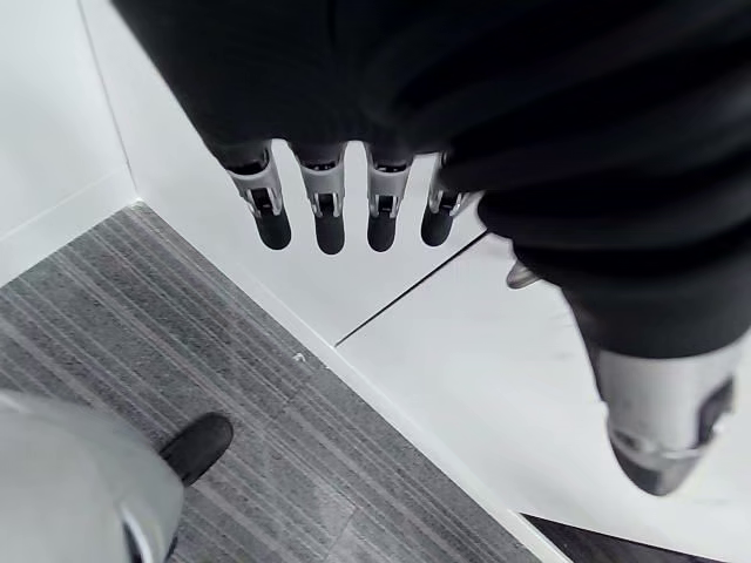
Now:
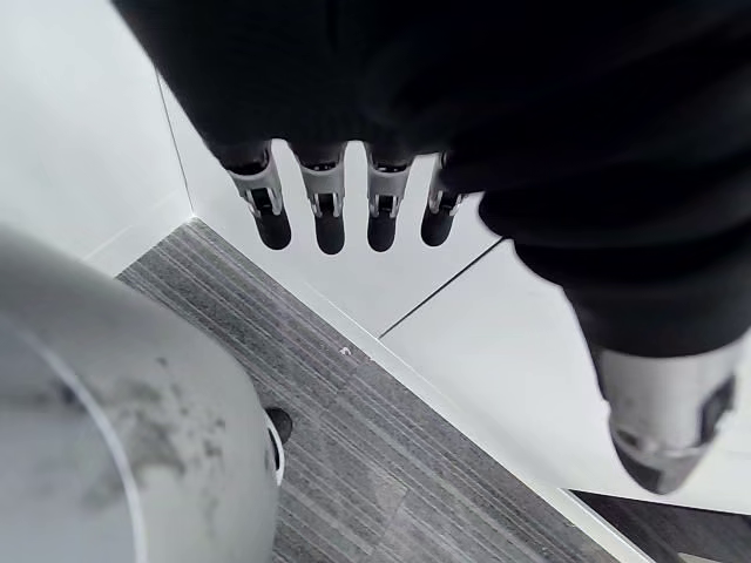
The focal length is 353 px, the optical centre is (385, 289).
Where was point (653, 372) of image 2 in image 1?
on the gripper
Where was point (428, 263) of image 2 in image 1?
[385, 272]
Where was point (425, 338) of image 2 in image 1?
[382, 350]
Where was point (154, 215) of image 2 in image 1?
[89, 195]
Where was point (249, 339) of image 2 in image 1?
[191, 339]
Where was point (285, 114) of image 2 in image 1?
on the gripper
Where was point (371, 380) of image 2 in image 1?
[325, 390]
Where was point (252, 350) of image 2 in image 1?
[195, 351]
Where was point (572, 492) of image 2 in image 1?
[523, 515]
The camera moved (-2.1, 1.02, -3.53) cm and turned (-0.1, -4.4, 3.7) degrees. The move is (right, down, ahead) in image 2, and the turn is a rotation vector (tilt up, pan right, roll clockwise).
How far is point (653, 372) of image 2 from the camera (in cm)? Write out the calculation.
Same point in image 1: it moves with the camera, so can't triangulate
Estimated depth ≈ 6.1 cm
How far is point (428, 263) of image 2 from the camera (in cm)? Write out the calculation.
Same point in image 1: (385, 272)
Lens distortion: small
Without the rotation = (385, 272) rotated by (0.1, 4.4, -3.7) degrees = (411, 270)
Shift in x = 411 - 428 = -17 px
Pixels from centre = 411 - 385 = 26 px
Depth = (focal length × move right - pixels from centre × move ahead) / shift = (353 × (-2.1) - 26 × (-3.53)) / (-17) = (-741.3 - (-91.78)) / (-17) = -649.52 / (-17) = 38.2 cm
